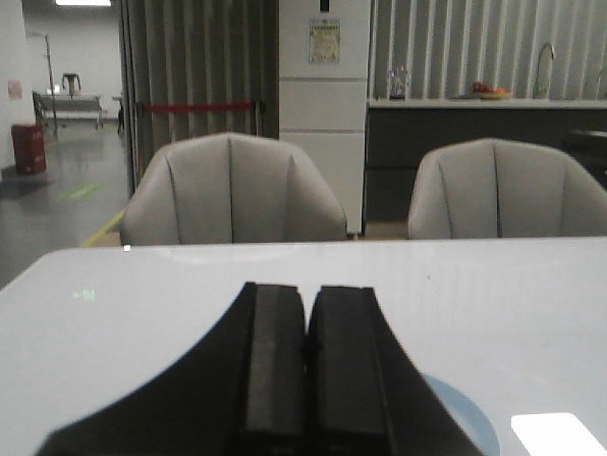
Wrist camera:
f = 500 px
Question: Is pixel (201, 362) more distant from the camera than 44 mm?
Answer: Yes.

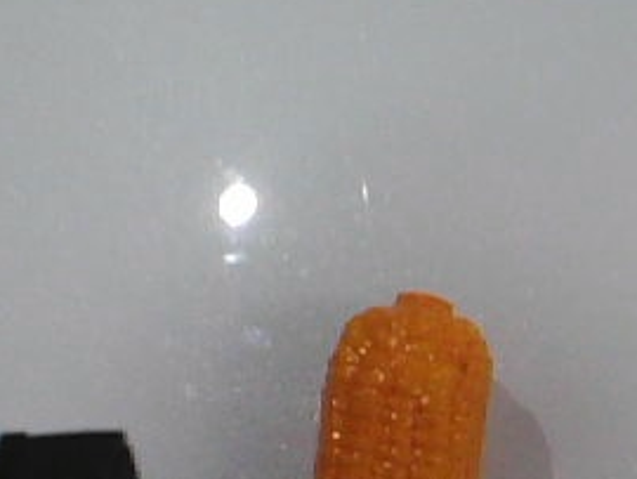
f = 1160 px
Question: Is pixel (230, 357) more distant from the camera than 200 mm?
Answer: Yes.

